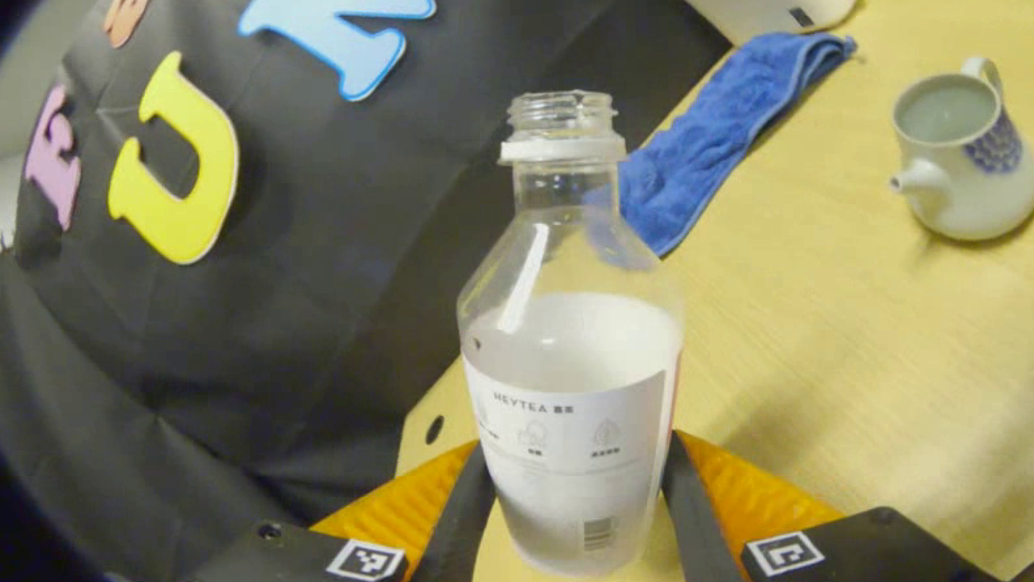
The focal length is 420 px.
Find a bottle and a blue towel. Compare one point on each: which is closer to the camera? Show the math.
Bottle: at (571, 319), depth ≈ 9.4 cm
Blue towel: at (676, 169), depth ≈ 42.5 cm
Compare the depths: 9.4 < 42.5
Answer: bottle
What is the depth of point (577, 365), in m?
0.092
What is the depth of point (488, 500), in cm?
11.6
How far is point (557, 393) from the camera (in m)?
0.092
